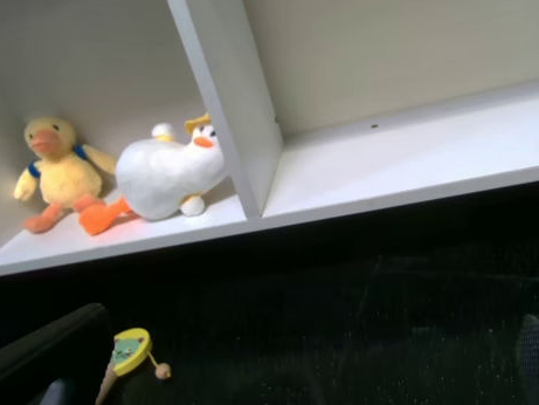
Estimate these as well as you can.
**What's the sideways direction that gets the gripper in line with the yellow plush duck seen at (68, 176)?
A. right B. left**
B

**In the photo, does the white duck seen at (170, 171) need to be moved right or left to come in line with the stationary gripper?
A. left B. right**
B

